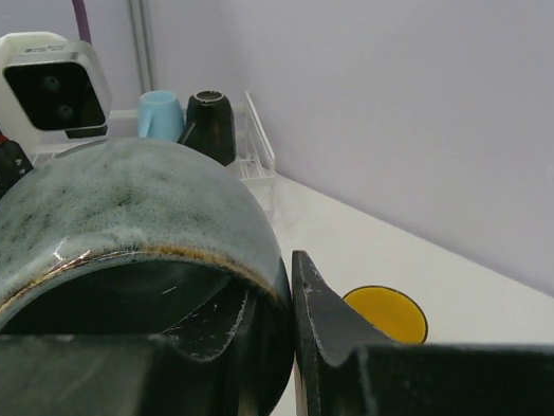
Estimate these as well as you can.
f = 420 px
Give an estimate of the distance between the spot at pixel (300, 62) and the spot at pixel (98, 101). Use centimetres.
47.5 cm
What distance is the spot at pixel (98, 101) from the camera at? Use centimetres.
22.9 cm
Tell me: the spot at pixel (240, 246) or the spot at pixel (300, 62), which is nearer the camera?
the spot at pixel (240, 246)
